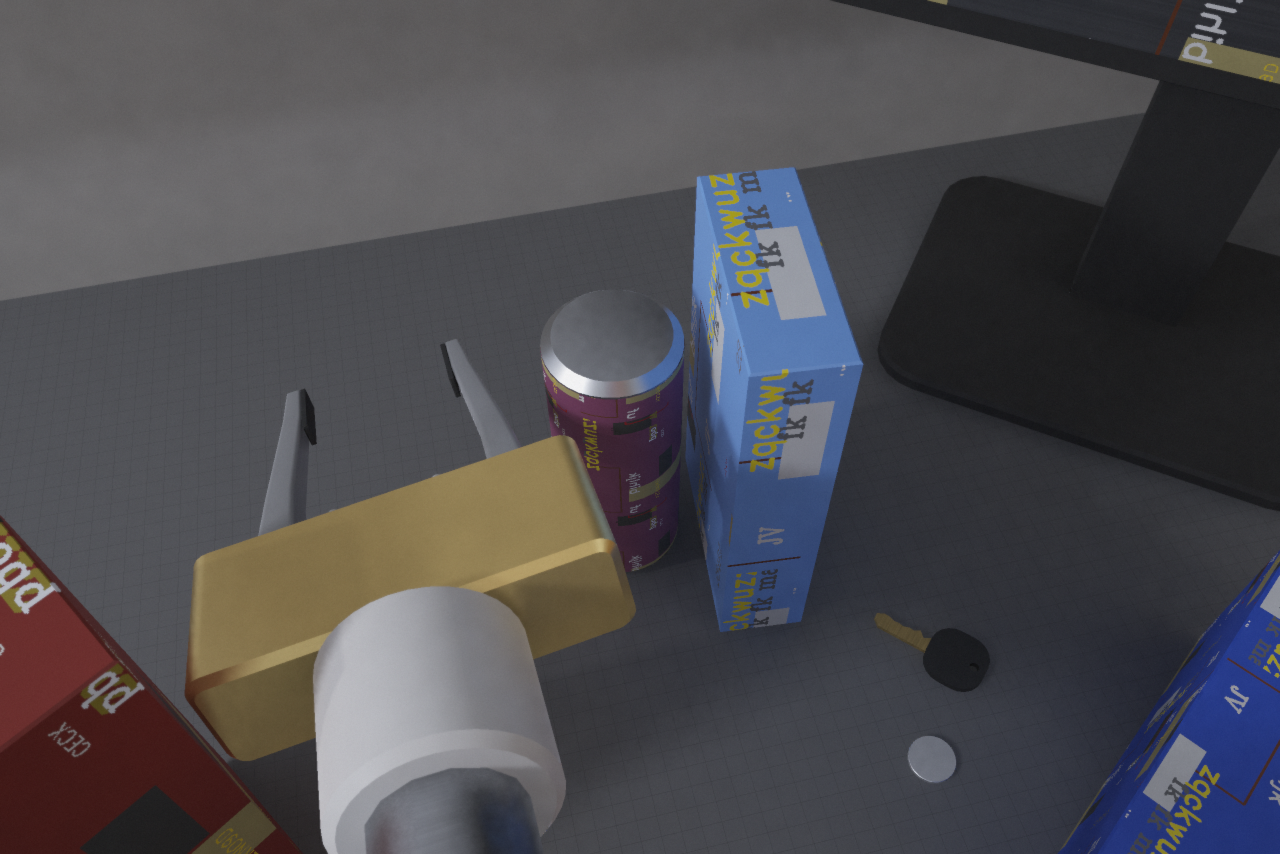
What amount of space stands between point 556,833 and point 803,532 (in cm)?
15.1

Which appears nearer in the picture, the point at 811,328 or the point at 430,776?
the point at 430,776

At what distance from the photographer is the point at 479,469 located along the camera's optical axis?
33.3cm

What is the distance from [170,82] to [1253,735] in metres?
0.603

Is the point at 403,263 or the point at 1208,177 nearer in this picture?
the point at 1208,177

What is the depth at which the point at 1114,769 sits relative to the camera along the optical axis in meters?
0.420

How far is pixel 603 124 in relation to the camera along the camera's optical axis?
2.269 feet

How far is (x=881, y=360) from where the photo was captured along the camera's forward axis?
55.0 cm

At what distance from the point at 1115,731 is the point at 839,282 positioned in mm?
269

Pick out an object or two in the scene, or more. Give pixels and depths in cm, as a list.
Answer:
- can (621,410): 38.3 cm
- box (764,393): 33.2 cm

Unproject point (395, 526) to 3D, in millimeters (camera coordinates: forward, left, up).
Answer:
(320, 73, -30)

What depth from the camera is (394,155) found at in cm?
67.3

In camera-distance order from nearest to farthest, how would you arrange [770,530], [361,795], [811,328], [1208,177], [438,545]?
1. [361,795]
2. [438,545]
3. [811,328]
4. [770,530]
5. [1208,177]

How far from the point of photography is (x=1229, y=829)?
315 mm

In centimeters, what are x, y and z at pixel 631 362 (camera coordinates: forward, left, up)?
(38.1, 0.3, 2.3)

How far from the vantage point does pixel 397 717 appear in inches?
9.86

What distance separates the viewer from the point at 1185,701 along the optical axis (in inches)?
14.14

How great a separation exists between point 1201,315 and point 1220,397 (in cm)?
5.5
